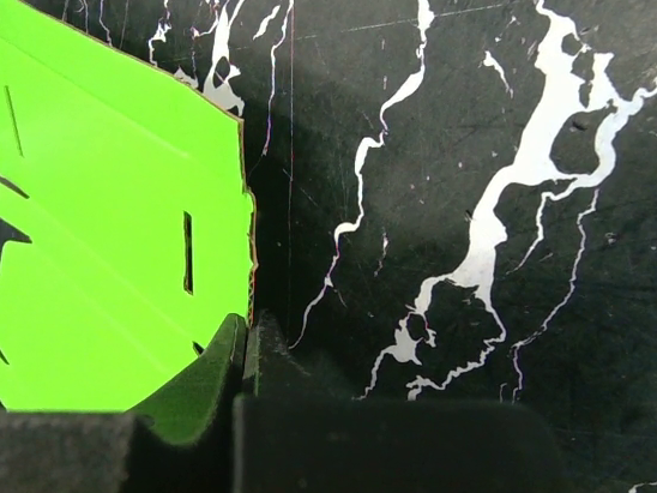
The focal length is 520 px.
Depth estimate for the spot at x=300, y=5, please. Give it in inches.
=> 6 in
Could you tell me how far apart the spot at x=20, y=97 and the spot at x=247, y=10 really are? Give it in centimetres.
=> 12 cm
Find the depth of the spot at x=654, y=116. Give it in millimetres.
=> 107 mm
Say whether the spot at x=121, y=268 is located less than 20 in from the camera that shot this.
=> Yes
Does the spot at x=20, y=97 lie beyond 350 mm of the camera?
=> No
